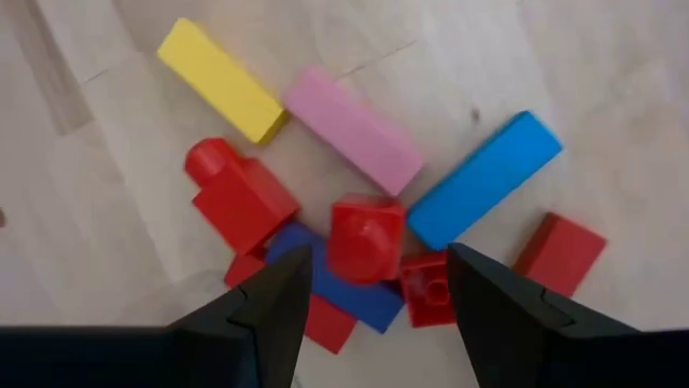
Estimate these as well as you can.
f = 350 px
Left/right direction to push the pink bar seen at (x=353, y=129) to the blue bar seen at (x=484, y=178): right.
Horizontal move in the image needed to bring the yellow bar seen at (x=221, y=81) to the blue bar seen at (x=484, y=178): right.
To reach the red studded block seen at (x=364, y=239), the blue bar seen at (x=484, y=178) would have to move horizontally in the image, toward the left.
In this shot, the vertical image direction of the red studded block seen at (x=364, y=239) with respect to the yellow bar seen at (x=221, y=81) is down.
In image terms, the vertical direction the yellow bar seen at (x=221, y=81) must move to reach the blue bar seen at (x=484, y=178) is down.
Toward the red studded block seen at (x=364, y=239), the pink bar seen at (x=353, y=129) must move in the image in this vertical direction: down.
